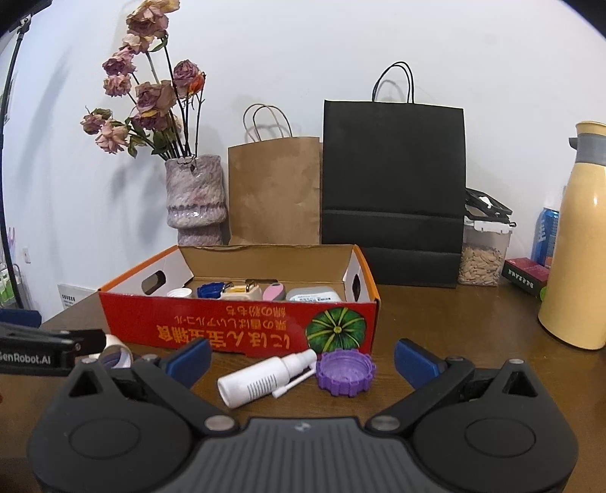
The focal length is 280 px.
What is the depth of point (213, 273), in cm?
51.2
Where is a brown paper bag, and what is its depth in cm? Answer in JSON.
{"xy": [274, 177], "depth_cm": 53.5}
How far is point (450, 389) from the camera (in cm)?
6.8
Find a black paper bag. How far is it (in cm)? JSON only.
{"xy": [394, 160], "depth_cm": 43.6}
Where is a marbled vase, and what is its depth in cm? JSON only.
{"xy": [196, 208], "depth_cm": 53.3}
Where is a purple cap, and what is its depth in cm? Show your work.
Pixel: (344, 372)
Endpoints: (316, 372), (375, 373)
Span in pixels = √((375 - 316)² + (373 - 372)²) = 59 px
Physical span ≈ 5.3 cm
Distance = focal length · physical span / span in pixels = 280 · 5.3 / 59 = 25.2 cm
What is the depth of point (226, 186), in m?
0.612
